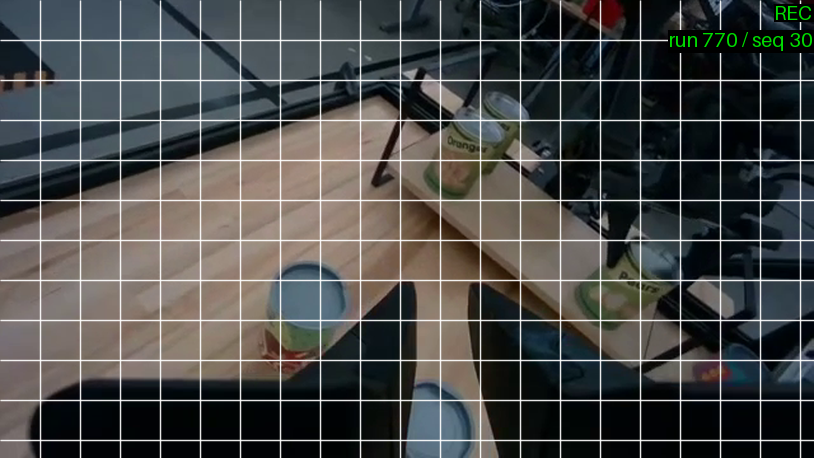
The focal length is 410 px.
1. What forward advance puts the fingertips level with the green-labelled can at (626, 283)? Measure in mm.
316 mm
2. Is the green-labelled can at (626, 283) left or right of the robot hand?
Right
